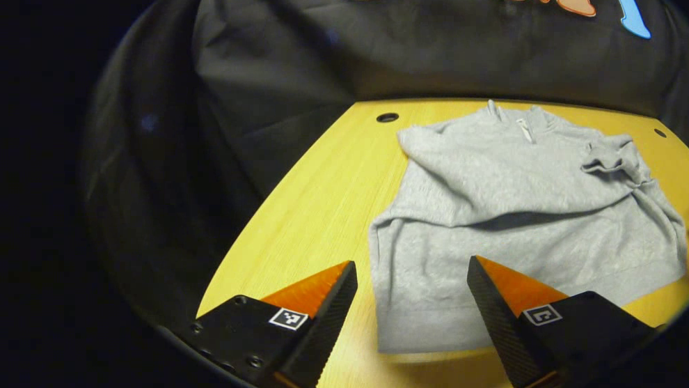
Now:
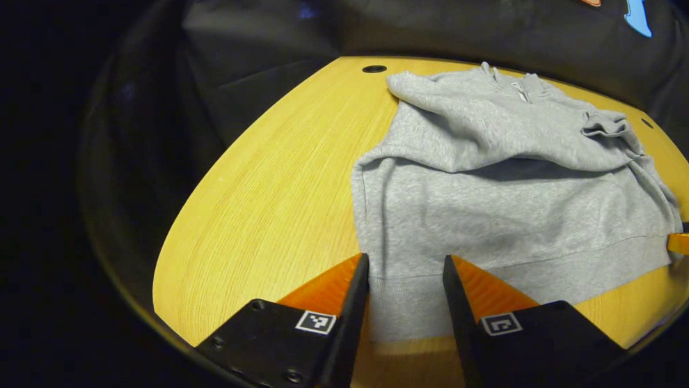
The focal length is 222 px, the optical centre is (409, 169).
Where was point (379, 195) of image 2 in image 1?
[389, 251]
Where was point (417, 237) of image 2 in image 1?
[418, 283]
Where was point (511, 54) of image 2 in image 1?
[516, 86]
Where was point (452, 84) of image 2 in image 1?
[458, 133]
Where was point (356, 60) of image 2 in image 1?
[371, 106]
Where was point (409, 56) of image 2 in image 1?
[420, 97]
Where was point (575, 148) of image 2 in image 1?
[567, 193]
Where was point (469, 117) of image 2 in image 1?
[462, 181]
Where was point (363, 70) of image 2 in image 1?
[377, 119]
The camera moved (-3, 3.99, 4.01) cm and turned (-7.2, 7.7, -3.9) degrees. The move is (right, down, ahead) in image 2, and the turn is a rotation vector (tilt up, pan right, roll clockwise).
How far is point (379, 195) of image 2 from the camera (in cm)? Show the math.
Match in image 1: (389, 251)
Lens distortion: too large to triangulate
Depth by eye ≈ 18.1 cm
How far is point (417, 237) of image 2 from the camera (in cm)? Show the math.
Match in image 1: (418, 283)
Lens distortion: too large to triangulate
Depth by eye ≈ 15.6 cm
